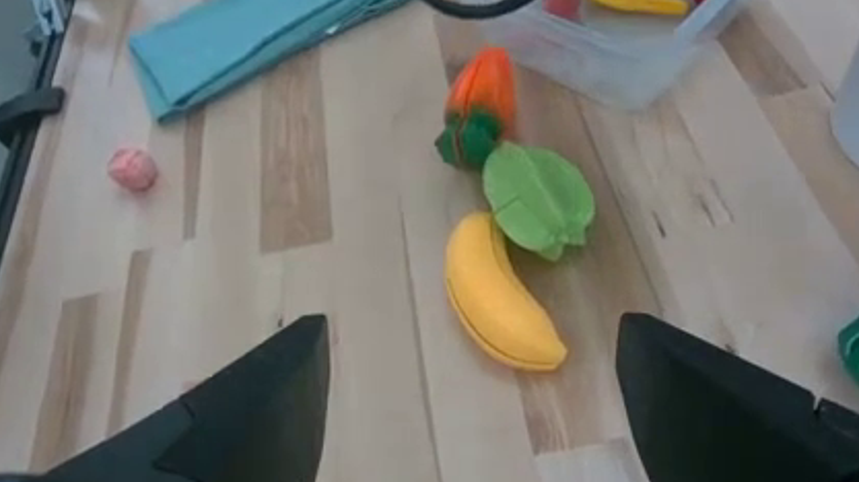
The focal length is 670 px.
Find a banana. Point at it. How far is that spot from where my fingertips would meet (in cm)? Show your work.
Where the fingertips would meet: at (479, 338), depth ≈ 10.9 cm
Banana: at (503, 316), depth ≈ 31.9 cm
Forward = object depth − fingertip depth = 31.9 − 10.9 = 21.0 cm
Right of the fingertips ≈ 3.2 cm
Down from the fingertips ≈ 2.5 cm
Total distance = √(forward² + right² + down²) = √(21.0² + 3.2² + 2.5²) = 21.4 cm
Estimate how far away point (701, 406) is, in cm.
8.0
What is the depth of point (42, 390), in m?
0.38
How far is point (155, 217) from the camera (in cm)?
44.1
